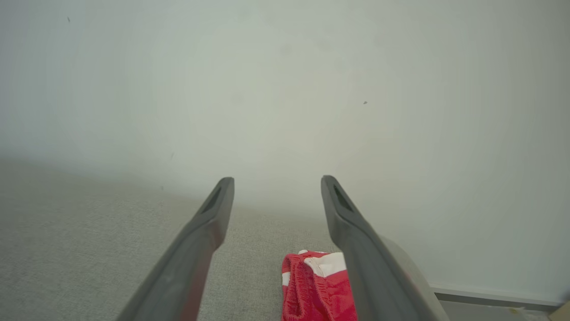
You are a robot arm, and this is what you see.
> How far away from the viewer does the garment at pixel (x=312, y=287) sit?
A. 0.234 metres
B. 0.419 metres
A
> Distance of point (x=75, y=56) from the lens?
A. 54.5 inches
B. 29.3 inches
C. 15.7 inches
C
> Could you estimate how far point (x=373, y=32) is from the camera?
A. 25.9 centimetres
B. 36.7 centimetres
B
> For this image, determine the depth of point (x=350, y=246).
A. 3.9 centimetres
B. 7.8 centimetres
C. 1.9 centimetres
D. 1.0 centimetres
B
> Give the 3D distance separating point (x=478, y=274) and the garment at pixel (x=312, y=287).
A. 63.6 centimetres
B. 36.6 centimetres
A
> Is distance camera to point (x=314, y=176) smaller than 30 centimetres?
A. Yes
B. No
B
